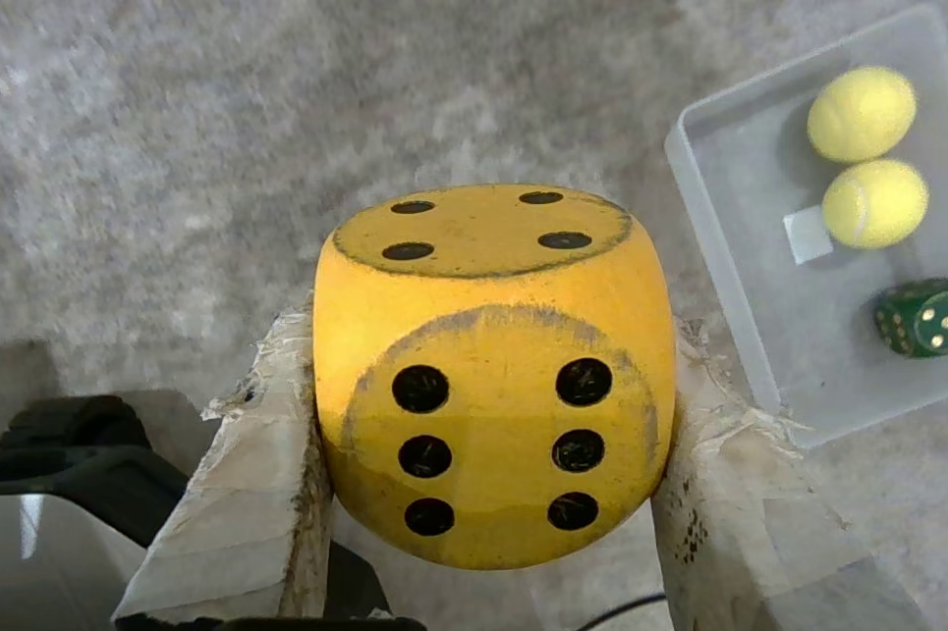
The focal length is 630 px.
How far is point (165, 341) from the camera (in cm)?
57.2
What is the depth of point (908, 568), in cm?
56.0
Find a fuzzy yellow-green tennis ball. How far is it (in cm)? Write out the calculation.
Position in the image: (863, 111)
Edge pixels: (837, 77), (886, 151)
Apparent size = sqrt((886 - 837)**2 + (151 - 77)**2) = 89 px
True size ~ 6.4 cm
Depth = focal length * true size / apparent size = 630 * 6.4 / 89 = 45.3 cm
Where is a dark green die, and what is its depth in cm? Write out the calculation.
Position in the image: (927, 307)
Edge pixels: (918, 282), (935, 356)
Apparent size = sqrt((935 - 918)**2 + (356 - 282)**2) = 76 px
True size ~ 5.9 cm
Depth = focal length * true size / apparent size = 630 * 5.9 / 76 = 48.9 cm
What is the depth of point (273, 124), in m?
0.529
